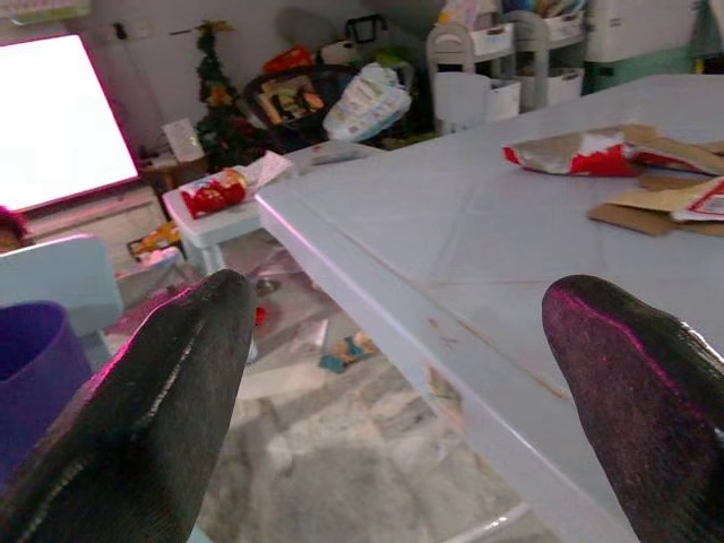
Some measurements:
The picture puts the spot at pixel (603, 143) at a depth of 400 mm.
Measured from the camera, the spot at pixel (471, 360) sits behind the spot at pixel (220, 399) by 157 mm.
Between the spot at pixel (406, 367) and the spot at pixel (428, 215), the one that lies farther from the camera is the spot at pixel (428, 215).
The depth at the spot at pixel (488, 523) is 820 mm.
